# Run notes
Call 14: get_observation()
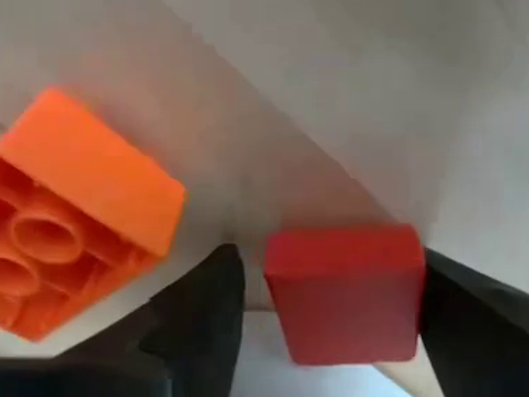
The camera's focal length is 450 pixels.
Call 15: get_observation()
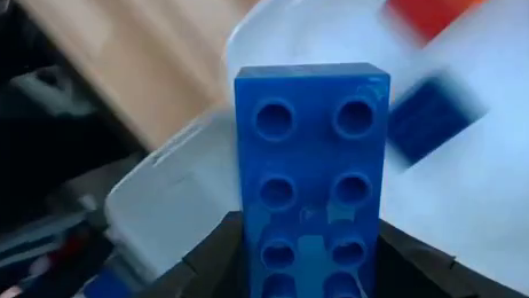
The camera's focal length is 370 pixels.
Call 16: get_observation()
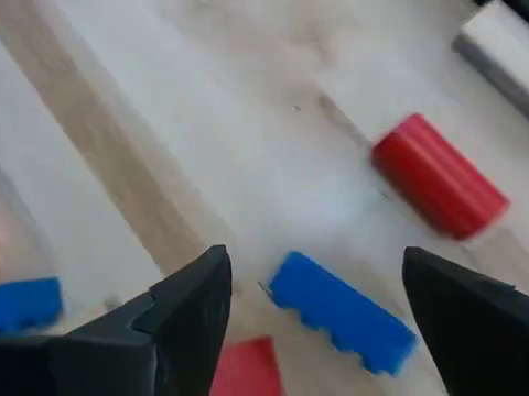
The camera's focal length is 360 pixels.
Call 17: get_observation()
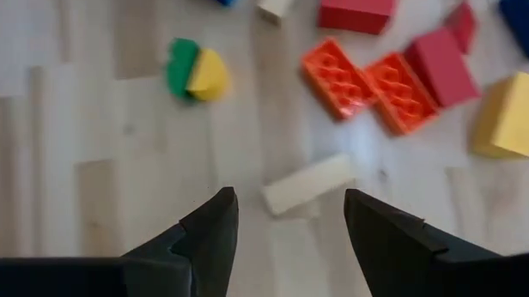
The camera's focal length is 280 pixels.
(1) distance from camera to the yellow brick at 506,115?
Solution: about 20.7 centimeters
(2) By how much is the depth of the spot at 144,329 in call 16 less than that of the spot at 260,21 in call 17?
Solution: 20.3 centimeters
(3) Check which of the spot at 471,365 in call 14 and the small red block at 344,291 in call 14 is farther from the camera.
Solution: the small red block at 344,291 in call 14
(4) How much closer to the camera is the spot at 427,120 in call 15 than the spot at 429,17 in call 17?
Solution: 5.3 centimeters
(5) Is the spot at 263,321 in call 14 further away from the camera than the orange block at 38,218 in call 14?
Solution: yes
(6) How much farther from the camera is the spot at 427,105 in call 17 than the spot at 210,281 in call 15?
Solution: 15.3 centimeters
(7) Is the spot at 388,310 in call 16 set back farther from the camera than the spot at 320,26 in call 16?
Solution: no
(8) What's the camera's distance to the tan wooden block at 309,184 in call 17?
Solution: about 22.9 centimeters
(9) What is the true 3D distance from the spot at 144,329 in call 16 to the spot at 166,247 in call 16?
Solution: about 14.5 centimeters
